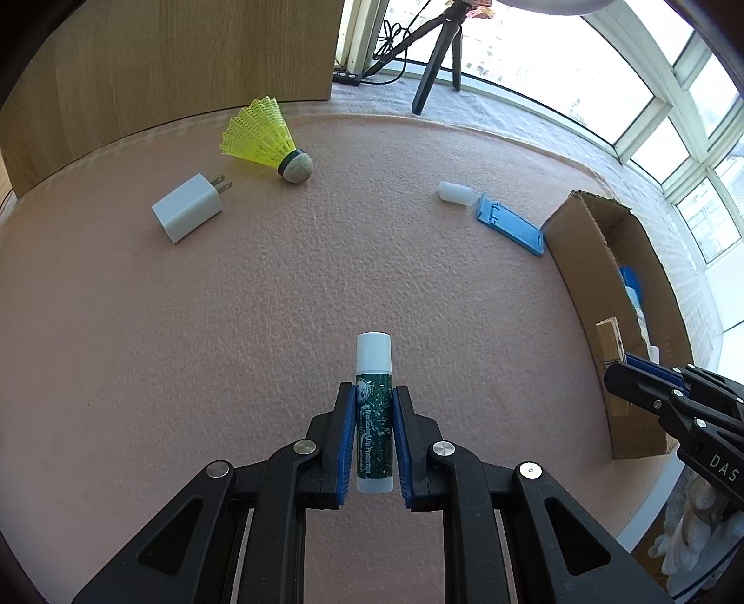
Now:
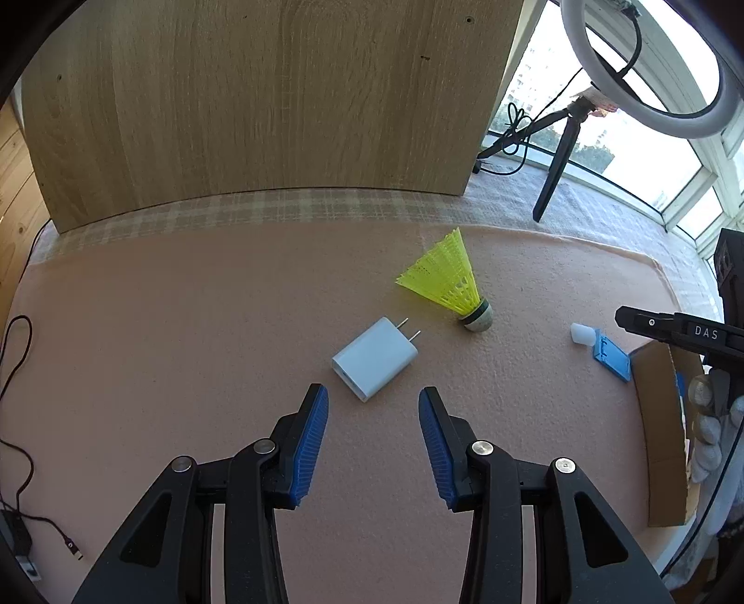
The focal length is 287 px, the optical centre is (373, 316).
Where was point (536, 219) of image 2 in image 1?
[415, 112]
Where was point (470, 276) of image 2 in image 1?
[282, 134]
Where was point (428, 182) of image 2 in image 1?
[291, 92]
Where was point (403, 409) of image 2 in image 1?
[207, 247]
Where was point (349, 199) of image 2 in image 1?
[219, 116]
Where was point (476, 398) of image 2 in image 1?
[285, 237]
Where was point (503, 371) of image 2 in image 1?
[327, 215]
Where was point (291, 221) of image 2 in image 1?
[168, 139]
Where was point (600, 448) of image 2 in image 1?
[496, 321]
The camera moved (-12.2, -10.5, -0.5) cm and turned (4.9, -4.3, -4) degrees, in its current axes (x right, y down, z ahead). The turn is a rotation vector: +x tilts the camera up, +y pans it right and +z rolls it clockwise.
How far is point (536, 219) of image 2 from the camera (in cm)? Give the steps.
Match in image 1: (415, 112)
Lens distortion: too large to triangulate
Depth ≈ 32.2 cm
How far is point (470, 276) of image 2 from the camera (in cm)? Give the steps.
Match in image 1: (282, 134)
Lens distortion: too large to triangulate
Depth ≈ 20.5 cm
